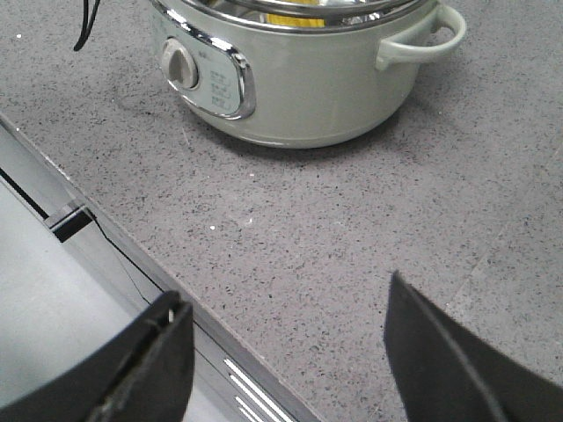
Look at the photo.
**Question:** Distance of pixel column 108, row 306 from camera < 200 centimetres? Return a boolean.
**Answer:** True

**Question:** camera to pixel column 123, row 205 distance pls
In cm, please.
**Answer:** 36.4

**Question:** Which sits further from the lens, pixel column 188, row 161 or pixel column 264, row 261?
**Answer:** pixel column 188, row 161

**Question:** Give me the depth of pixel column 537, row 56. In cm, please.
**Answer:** 49.7

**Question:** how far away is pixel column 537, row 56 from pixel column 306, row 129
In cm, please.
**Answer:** 32.3

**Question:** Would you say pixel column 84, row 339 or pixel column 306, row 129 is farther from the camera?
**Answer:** pixel column 84, row 339

